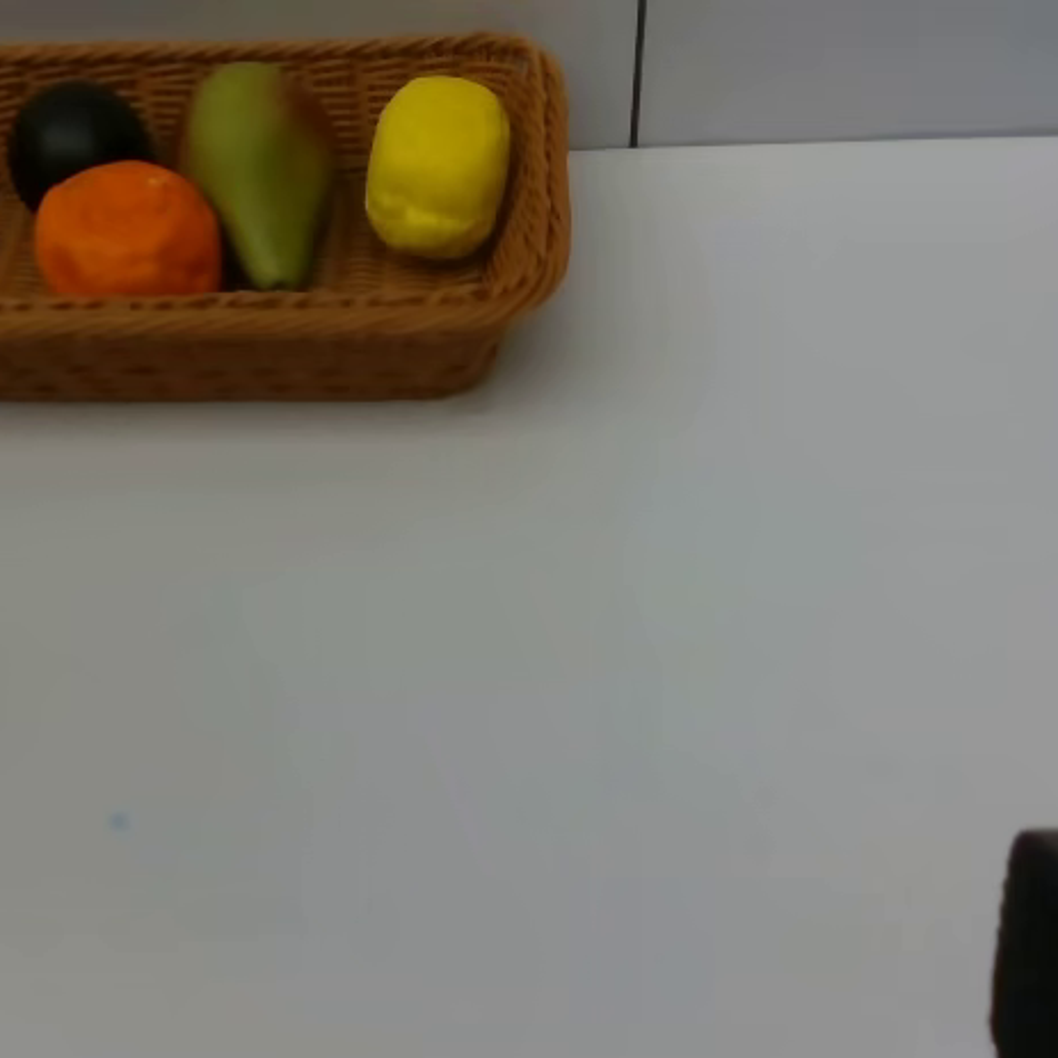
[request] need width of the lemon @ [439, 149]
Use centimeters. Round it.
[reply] 6
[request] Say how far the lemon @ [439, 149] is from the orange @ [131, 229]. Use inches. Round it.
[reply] 5
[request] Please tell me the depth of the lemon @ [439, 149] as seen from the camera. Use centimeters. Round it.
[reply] 56
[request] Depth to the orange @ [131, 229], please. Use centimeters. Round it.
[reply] 53
